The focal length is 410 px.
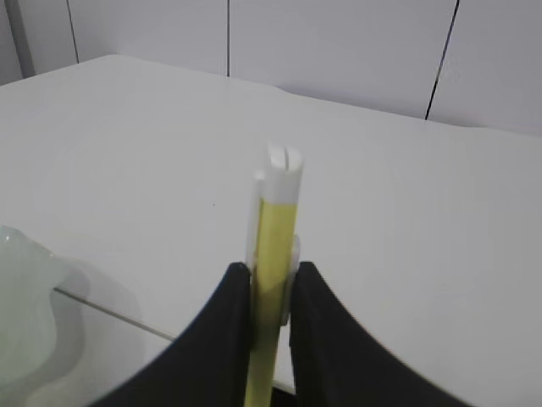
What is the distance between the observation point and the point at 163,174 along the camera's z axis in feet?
1.68

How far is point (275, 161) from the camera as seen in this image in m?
0.10

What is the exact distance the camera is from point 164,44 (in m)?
0.88

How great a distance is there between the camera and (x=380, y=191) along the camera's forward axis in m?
0.51

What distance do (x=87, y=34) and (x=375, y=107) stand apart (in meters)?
0.67

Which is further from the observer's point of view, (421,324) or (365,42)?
(365,42)

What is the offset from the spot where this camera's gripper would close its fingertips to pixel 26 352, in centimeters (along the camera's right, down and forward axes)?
(-14.8, 7.5, 13.4)

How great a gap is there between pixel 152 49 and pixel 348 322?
0.92 m

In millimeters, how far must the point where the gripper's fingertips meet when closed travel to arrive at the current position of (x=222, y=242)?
291

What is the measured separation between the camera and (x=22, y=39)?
3.429ft

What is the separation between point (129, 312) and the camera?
1.080ft

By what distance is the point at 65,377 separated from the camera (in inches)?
10.99

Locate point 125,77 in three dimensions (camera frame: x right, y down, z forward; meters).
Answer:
(-0.287, -0.214, 0.818)

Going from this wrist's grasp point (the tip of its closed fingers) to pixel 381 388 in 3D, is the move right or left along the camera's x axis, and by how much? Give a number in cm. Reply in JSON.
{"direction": "right", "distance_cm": 1.7}

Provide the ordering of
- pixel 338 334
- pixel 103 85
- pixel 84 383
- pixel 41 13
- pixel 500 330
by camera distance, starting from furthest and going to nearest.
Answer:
pixel 41 13
pixel 103 85
pixel 500 330
pixel 84 383
pixel 338 334

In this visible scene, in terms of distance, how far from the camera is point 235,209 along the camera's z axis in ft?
1.50

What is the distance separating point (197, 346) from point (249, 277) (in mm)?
32

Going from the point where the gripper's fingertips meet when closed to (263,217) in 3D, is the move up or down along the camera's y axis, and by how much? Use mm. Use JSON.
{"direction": "up", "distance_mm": 18}

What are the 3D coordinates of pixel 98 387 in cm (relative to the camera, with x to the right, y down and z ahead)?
(-11.4, 13.1, 27.5)

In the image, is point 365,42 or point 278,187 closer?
point 278,187

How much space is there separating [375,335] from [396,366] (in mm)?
273

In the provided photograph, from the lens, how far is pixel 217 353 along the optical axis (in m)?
0.07

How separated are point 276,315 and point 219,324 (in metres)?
0.03

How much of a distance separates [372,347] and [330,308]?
1.5cm

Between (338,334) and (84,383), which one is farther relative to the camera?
(84,383)

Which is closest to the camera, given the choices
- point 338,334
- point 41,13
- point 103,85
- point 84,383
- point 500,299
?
point 338,334

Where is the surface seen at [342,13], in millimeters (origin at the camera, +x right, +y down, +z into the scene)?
(119, -294, 710)
